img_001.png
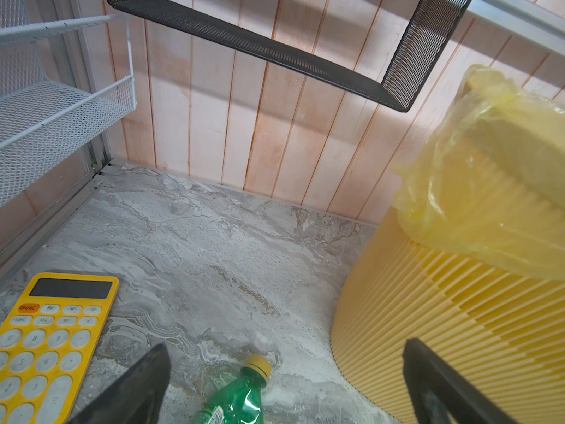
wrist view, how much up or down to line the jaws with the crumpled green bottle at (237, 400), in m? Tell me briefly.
0.170 m down in the tool frame.

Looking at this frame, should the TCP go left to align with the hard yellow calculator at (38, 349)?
yes

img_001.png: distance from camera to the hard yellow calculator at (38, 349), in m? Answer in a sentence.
I'd estimate 0.233 m.

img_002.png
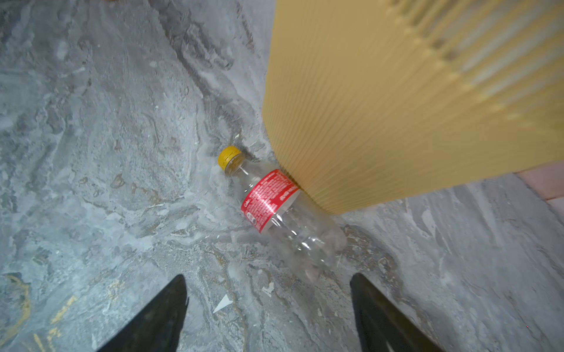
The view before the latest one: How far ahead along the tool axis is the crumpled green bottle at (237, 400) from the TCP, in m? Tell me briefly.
0.075 m or so.

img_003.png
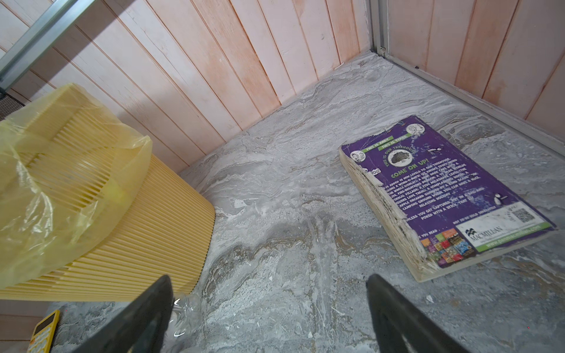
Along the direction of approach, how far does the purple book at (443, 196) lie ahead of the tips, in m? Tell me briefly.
0.135 m or so.

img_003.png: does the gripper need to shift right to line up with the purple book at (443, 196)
yes

